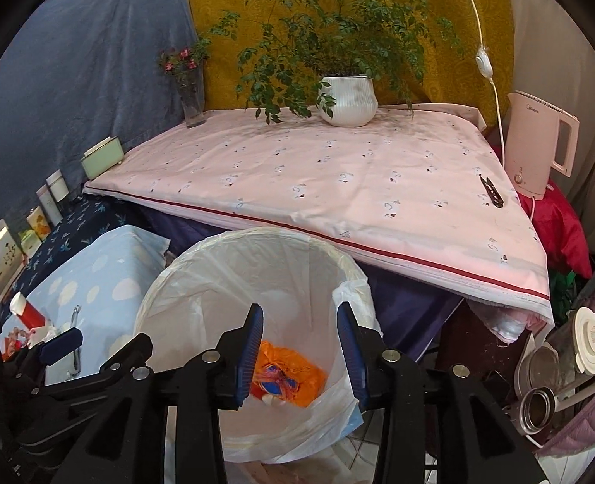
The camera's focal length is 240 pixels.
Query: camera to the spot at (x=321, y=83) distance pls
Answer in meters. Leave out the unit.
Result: 0.481
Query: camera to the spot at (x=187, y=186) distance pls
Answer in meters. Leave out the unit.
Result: 0.375
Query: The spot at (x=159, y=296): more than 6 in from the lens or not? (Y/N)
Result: Y
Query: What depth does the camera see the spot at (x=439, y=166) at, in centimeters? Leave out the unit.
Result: 35.6
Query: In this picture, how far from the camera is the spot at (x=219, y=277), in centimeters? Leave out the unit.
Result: 32.3
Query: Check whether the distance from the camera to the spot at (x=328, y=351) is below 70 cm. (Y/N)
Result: Y
